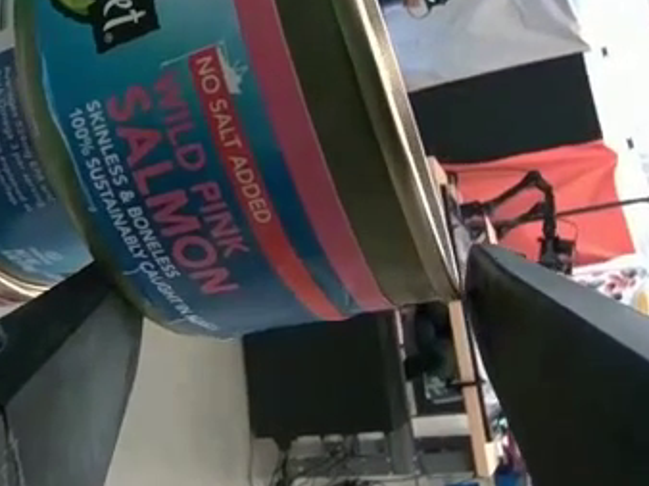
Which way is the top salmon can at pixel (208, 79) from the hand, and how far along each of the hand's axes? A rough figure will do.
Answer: 17 mm left, 38 mm up and 15 mm back.
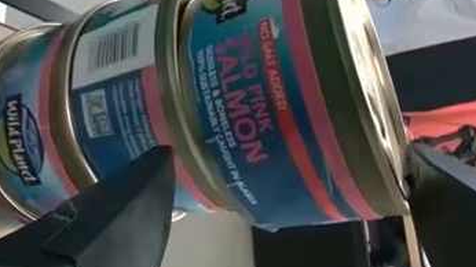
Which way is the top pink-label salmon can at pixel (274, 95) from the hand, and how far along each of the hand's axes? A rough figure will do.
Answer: 6 mm left, 17 mm up and 3 mm forward.
